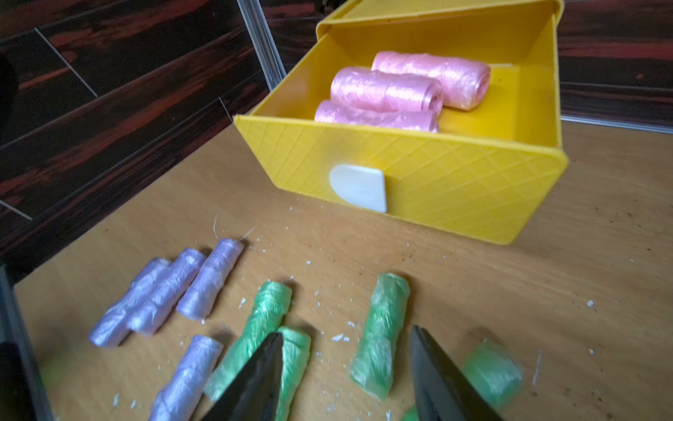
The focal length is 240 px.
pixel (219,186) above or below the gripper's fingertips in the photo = above
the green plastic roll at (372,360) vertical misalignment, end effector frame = 120 millimeters down
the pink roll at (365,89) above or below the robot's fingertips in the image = above
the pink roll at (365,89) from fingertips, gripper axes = 20 millimeters right, 82 millimeters up, 164 millimeters forward
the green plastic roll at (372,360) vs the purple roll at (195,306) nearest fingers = the green plastic roll
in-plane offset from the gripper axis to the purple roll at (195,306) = 181 millimeters left, 141 millimeters down
